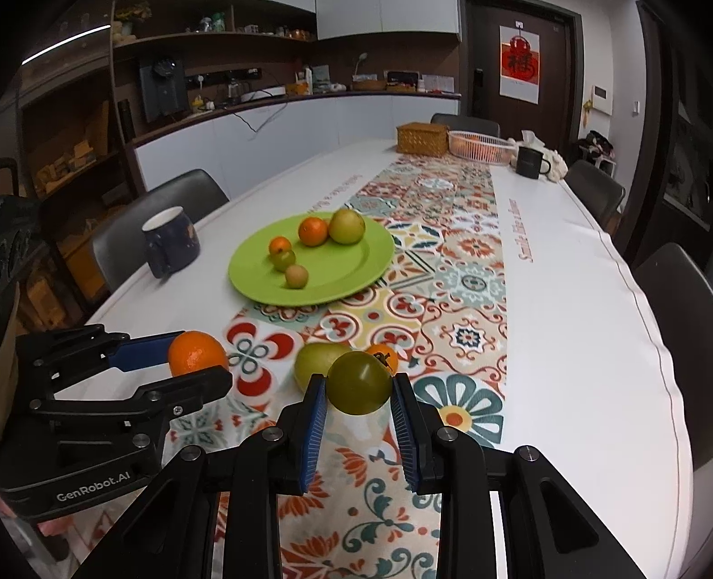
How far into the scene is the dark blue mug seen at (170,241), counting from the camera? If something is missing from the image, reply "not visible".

348 millimetres

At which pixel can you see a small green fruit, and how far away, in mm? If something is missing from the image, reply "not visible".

(359,382), 102 millimetres

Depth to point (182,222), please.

359 millimetres

